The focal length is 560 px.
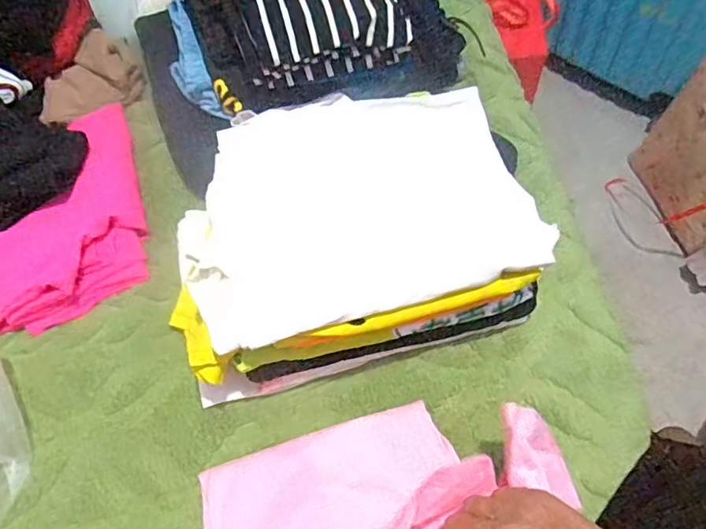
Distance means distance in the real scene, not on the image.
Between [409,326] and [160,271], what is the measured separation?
10.27 inches

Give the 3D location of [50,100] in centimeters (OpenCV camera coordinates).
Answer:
(-35.3, -19.2, 65.3)

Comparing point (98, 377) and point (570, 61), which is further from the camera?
point (570, 61)

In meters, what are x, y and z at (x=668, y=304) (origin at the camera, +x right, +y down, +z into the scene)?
(0.556, 0.070, 0.985)

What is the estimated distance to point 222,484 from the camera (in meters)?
0.43

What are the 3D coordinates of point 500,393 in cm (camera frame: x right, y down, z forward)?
(12.5, 10.9, 47.2)

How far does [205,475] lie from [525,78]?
32.55 inches

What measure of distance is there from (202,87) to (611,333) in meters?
0.46

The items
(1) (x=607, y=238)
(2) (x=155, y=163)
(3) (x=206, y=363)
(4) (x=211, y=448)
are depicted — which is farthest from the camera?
(1) (x=607, y=238)

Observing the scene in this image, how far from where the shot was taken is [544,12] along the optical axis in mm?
1010

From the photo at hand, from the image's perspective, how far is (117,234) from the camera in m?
0.55

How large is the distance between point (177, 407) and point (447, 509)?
0.787ft

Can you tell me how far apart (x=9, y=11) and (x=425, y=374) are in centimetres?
59.9

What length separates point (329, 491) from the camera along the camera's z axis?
432mm

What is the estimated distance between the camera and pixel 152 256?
55.8 centimetres

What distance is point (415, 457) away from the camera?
44.0 cm

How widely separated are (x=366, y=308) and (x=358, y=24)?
24.4 centimetres

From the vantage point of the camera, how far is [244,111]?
52.9 cm

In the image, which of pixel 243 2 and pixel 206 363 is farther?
pixel 243 2

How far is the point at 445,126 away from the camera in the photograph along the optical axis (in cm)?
50.5

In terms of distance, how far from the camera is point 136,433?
1.537ft

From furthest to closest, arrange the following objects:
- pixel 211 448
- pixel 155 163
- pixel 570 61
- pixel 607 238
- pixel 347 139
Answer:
pixel 570 61 > pixel 607 238 > pixel 155 163 > pixel 347 139 > pixel 211 448

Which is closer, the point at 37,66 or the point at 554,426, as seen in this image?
the point at 554,426
